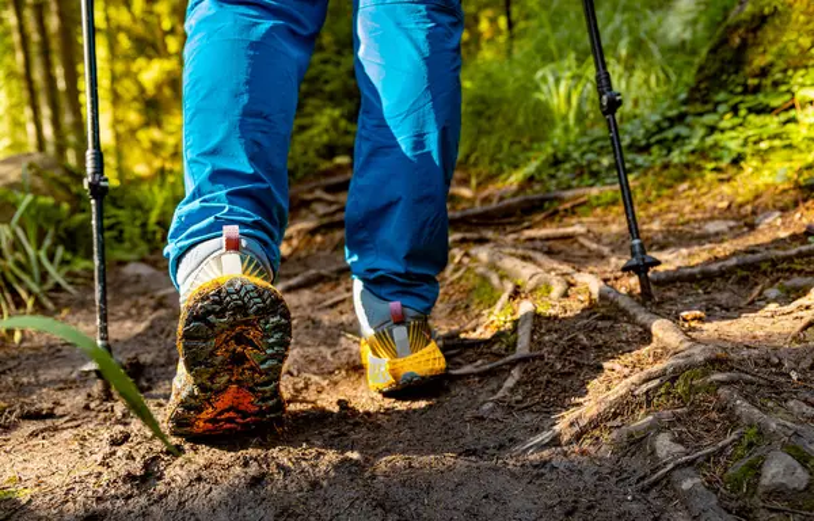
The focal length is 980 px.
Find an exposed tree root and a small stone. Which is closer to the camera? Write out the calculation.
Exposed tree root: pixel (632, 383), depth ≈ 108.9 cm
Small stone: pixel (782, 475), depth ≈ 90.0 cm
Depths: 90.0 < 108.9
Closer to the camera: small stone
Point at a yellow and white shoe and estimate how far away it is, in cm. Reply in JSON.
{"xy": [228, 341], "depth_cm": 103.2}
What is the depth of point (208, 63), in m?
1.138
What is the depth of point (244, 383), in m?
1.064
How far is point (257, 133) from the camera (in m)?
1.133
